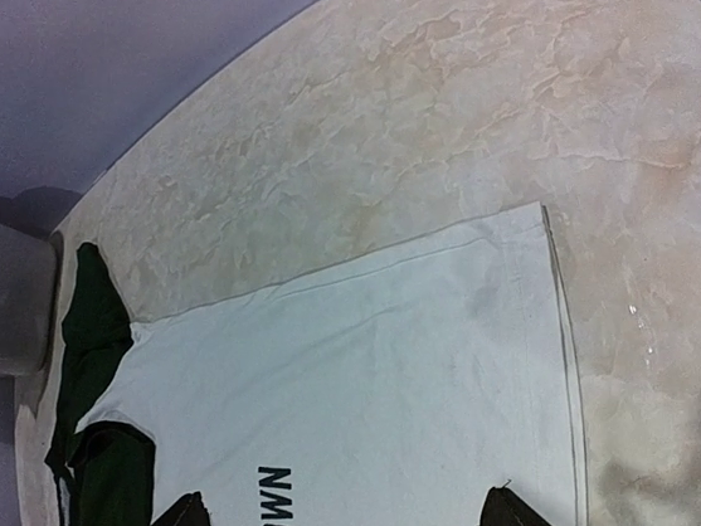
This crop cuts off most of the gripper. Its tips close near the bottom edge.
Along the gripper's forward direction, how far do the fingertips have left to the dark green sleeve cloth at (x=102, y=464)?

217 millimeters

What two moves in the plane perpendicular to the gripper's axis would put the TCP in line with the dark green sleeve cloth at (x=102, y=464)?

left: 257 millimeters, then down: 241 millimeters

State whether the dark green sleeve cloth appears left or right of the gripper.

left

